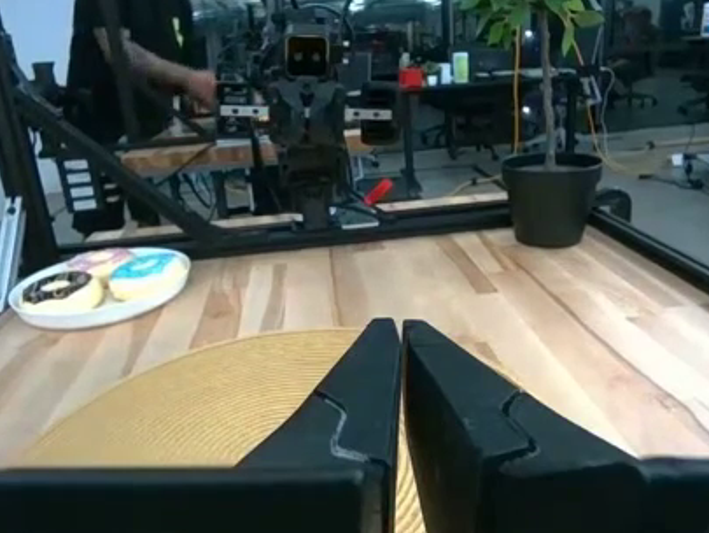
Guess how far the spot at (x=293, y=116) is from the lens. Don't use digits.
Fifty-eight centimetres.
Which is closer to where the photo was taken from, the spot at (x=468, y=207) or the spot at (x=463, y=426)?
The spot at (x=463, y=426).
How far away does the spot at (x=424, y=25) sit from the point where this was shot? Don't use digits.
Four hundred forty-six centimetres.
